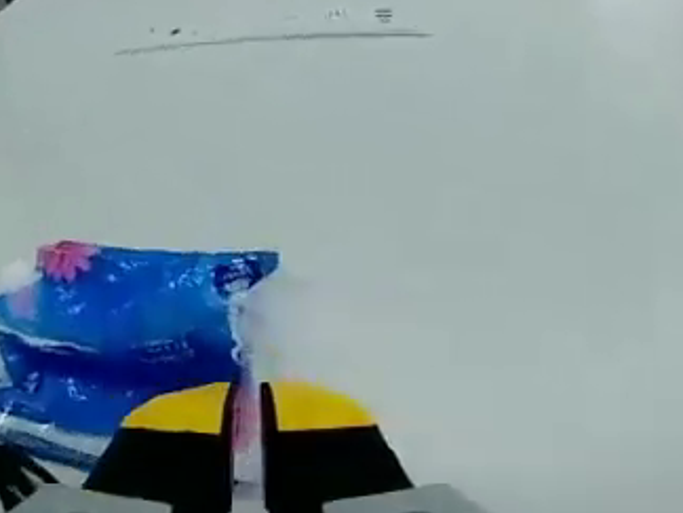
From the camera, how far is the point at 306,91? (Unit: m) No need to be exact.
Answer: 0.29
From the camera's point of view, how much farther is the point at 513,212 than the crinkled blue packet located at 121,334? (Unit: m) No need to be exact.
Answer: 0.06
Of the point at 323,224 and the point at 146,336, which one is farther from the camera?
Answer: point at 323,224
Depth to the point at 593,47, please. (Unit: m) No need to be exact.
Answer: 0.31
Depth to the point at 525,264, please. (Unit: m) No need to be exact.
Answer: 0.20
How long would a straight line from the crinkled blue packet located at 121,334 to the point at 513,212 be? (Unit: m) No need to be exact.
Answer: 0.19
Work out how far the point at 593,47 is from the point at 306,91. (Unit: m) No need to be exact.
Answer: 0.25
